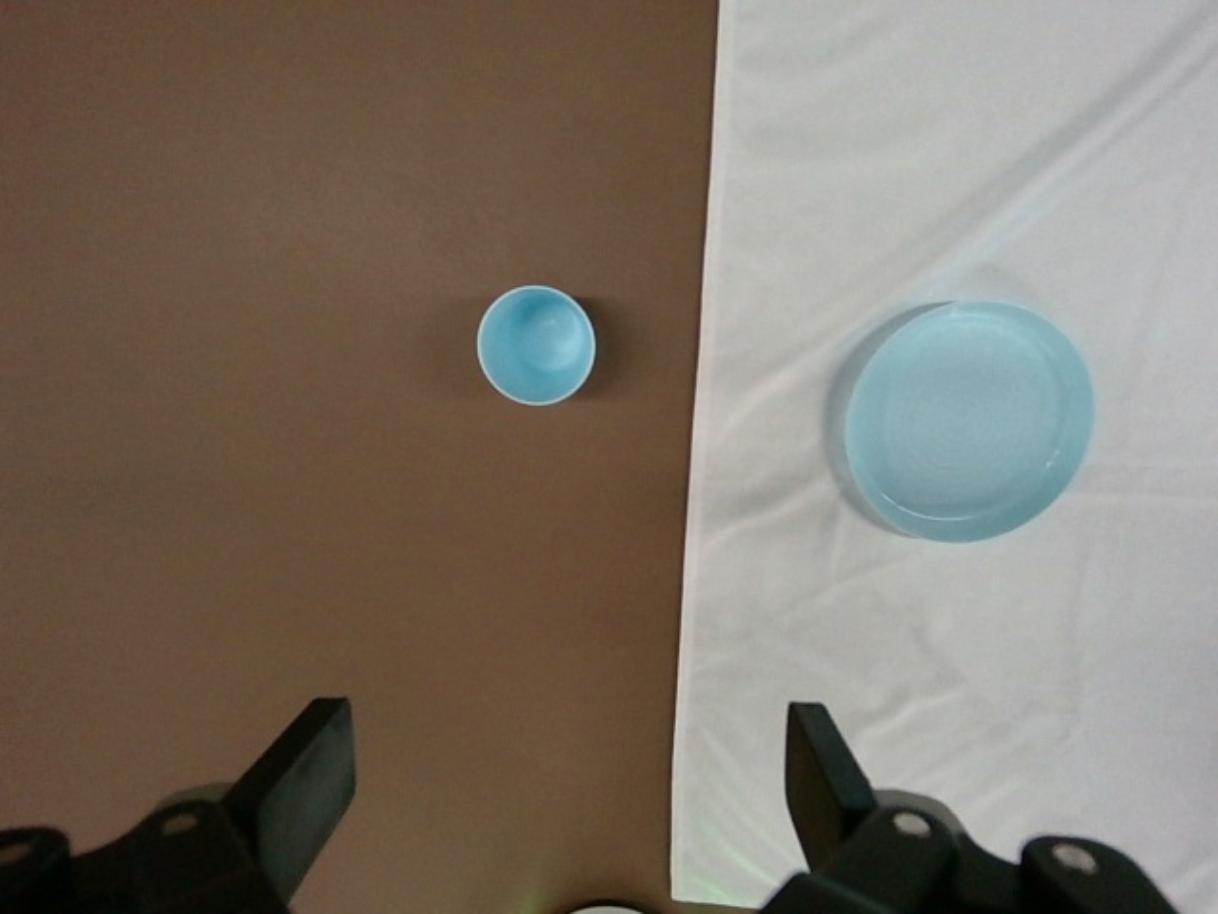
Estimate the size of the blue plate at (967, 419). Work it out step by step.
True size ~ 19.8 cm
Edges: (830, 422), (1093, 422)
Apparent size = 1093 - 830 = 263 px
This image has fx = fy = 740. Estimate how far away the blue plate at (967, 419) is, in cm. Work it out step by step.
Depth = focal length * true size / apparent size = 740 * 19.8 / 263 = 55.7 cm
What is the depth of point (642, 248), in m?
0.54
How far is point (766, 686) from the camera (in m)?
0.62
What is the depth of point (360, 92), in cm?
51.7
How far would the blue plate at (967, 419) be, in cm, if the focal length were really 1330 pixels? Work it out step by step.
Depth = focal length * true size / apparent size = 1330 * 19.8 / 263 = 100.1 cm
